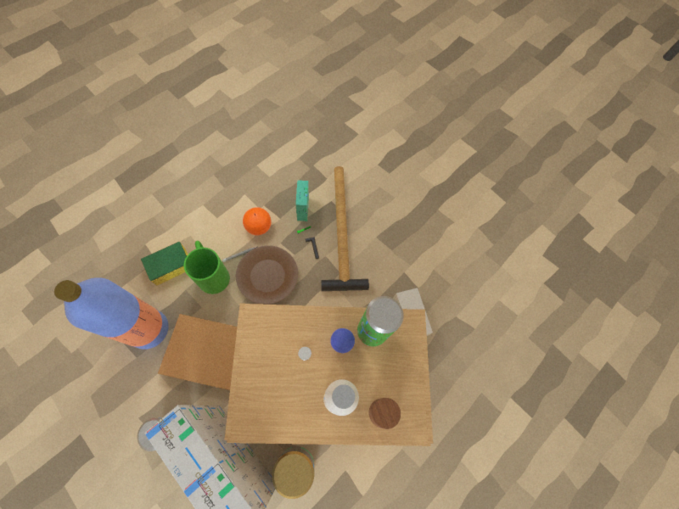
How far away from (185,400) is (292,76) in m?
0.907

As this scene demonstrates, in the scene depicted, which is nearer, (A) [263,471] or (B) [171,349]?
(A) [263,471]

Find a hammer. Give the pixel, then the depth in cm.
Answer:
(342, 243), 94.5 cm

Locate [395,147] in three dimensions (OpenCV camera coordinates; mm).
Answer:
(153, -295, 1086)

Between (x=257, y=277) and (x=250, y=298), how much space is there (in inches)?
2.14

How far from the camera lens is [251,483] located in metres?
0.622

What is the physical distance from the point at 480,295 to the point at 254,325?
1.825ft

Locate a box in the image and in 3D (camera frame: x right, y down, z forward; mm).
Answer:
(200,352), at (-294, 208, 838)

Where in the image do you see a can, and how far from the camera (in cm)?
(294,472), 69.1 cm

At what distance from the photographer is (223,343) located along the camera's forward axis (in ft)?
2.782

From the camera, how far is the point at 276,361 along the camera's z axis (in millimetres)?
647

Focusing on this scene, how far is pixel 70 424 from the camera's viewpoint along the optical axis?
796 mm

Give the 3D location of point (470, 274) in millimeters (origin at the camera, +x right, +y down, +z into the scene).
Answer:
(319, 49, 963)

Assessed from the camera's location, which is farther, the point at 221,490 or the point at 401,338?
the point at 401,338

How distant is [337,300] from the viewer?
0.920 meters

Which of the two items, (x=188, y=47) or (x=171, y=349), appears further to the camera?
(x=188, y=47)

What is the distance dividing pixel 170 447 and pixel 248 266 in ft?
1.461

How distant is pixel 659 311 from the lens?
0.956 meters

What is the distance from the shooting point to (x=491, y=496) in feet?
2.599

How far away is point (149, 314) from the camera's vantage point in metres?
0.778
